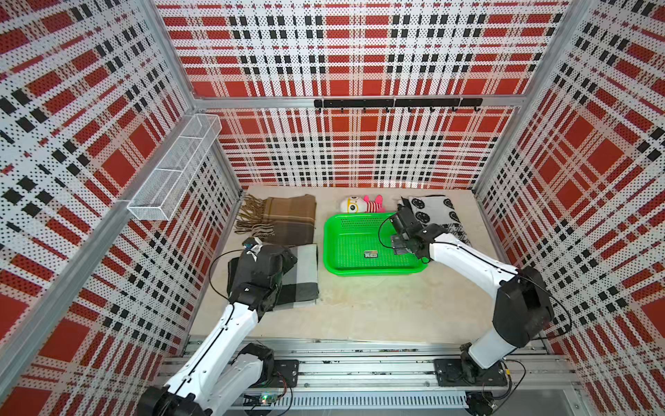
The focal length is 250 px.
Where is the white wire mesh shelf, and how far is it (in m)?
(152, 200), 0.690 m
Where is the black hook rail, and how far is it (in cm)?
(385, 103), 90.3 cm
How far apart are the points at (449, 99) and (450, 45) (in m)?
0.164
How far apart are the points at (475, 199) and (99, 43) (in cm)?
139.3
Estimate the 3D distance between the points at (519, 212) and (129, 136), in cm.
129.5
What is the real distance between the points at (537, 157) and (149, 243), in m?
1.278
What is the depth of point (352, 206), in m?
1.074
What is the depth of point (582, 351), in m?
0.729
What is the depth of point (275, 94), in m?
0.910
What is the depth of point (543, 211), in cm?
86.9
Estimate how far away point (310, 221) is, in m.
1.100
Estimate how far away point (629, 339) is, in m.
0.608
